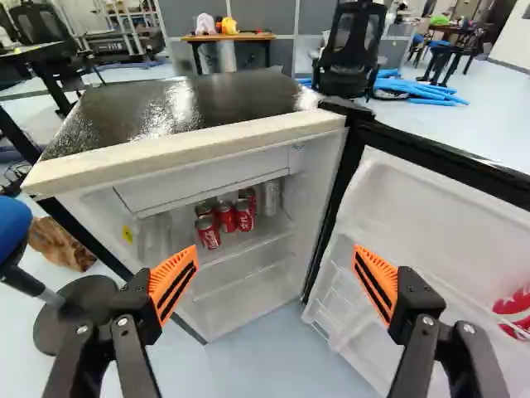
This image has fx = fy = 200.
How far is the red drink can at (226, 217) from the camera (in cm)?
65.8
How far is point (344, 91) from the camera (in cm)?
172.6
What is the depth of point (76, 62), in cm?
184.2
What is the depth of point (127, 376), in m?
0.08
